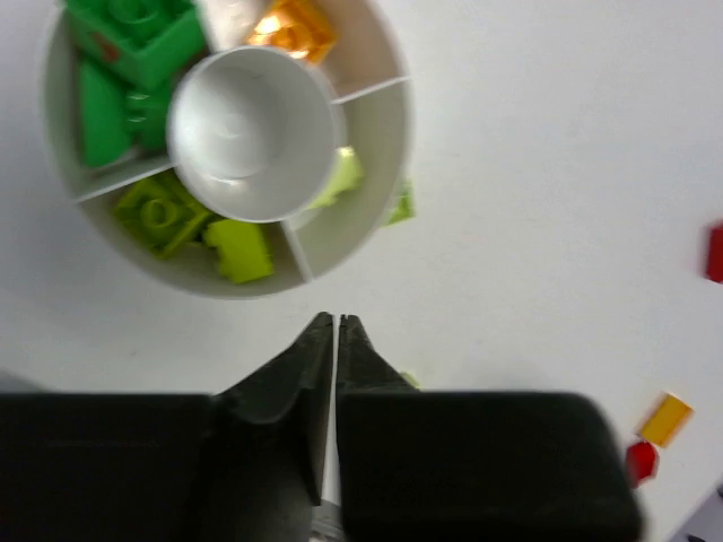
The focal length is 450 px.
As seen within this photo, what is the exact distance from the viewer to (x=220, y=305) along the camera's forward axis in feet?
0.992

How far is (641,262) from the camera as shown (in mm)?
445

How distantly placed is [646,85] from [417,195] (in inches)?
8.83

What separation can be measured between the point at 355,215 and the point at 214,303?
4.96 inches

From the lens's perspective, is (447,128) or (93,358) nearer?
(93,358)

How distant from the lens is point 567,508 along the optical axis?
0.095ft

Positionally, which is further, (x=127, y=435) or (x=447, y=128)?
(x=447, y=128)

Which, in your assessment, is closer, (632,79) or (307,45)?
(307,45)

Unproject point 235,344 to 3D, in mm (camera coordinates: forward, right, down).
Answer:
(317, -84, 50)

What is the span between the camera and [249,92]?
236 mm

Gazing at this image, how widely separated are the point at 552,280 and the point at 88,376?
383mm

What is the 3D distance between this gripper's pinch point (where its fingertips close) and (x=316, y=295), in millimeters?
178

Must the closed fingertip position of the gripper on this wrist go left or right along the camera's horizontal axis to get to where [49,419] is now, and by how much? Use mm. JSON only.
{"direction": "left", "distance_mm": 17}

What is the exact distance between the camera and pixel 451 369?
15.86 inches

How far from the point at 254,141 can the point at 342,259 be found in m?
0.087

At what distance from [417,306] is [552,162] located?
16.2 cm

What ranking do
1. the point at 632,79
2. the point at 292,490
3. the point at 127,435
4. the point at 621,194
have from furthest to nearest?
1. the point at 621,194
2. the point at 632,79
3. the point at 292,490
4. the point at 127,435

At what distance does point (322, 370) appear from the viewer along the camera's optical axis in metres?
0.098

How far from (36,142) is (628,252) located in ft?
1.592

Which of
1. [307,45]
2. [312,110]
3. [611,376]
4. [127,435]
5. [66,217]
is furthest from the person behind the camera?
[611,376]

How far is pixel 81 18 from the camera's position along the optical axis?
144 millimetres

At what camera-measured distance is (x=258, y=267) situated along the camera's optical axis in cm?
21.2

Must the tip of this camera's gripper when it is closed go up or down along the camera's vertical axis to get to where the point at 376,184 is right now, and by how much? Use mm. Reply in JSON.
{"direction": "up", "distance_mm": 63}

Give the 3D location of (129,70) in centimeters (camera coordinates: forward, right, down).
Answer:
(15.4, -7.9, -7.2)

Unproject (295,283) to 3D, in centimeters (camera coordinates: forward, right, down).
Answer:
(21.3, -2.8, 0.4)

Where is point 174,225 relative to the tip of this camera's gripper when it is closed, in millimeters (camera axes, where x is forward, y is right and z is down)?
(56, -78, -40)

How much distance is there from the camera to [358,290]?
33.8cm
